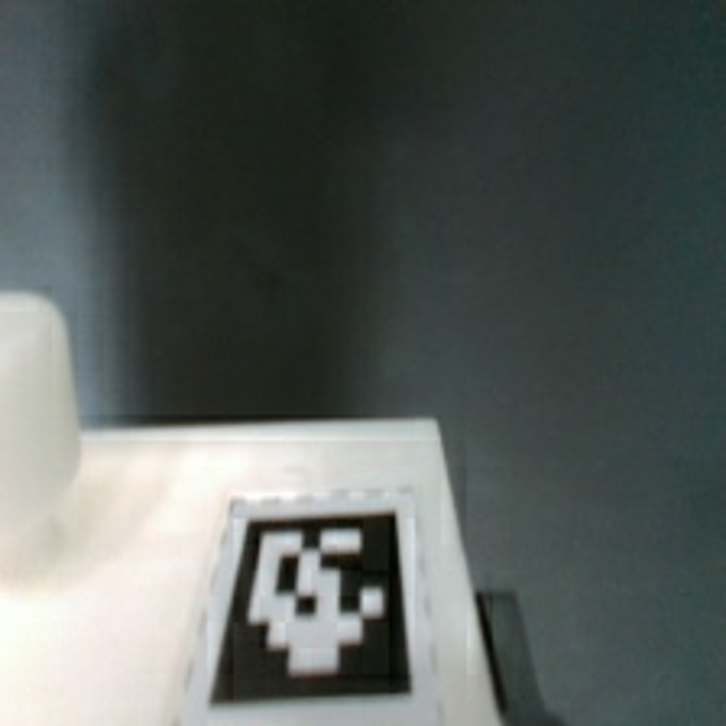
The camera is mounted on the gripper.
Estimate how far from the lens the surface at (529, 209) is. Round it.
Answer: Around 0.13m.
Estimate how far from the lens the surface at (225, 140) is. Round it.
Answer: Around 0.12m.
Estimate how far from the lens the surface at (672, 682) is. Round it.
Answer: Around 0.17m.
Estimate how far from the lens the surface at (8, 140) is. Round it.
Answer: Around 0.12m.
